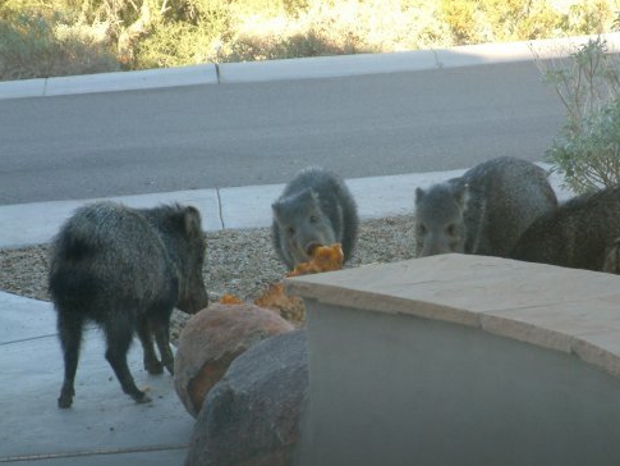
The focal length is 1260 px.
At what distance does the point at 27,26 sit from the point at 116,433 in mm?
13972

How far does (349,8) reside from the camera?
18.7 meters

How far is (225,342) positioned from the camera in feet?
16.4

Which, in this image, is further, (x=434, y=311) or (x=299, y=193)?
(x=299, y=193)

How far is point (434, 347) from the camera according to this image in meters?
3.61

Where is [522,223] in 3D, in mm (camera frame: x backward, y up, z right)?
(-6703, 51, 1129)

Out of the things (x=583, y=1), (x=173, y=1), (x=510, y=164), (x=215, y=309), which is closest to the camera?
(x=215, y=309)

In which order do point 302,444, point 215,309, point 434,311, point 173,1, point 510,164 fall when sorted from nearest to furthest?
1. point 434,311
2. point 302,444
3. point 215,309
4. point 510,164
5. point 173,1

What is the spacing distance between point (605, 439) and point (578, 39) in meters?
11.9

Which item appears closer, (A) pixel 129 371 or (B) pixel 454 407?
(B) pixel 454 407

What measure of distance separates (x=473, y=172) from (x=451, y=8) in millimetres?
11139

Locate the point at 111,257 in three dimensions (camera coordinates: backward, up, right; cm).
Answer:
(-517, -10, -81)

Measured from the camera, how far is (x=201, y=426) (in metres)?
4.51

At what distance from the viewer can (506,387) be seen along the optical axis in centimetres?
338

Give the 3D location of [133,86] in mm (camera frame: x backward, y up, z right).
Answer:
(-15361, 1772, -2135)

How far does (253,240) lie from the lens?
8112 mm

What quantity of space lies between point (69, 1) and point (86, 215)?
1610 cm

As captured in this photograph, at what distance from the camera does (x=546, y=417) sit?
3261 millimetres

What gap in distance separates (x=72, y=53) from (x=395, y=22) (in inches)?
178

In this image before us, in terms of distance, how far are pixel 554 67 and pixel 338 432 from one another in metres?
8.64

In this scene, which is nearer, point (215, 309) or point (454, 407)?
point (454, 407)

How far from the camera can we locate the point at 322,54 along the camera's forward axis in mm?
17157

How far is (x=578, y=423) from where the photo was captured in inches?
125
